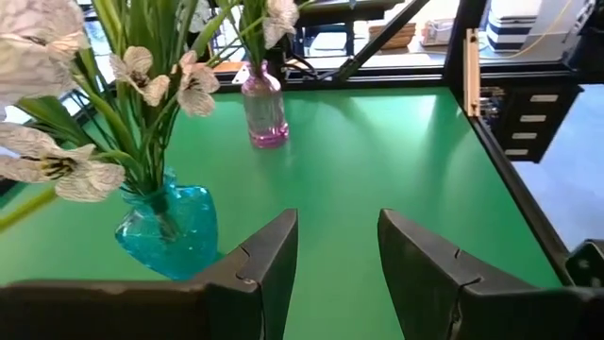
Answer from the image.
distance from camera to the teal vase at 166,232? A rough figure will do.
About 0.27 m.
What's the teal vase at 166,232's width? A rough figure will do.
About 0.09 m.
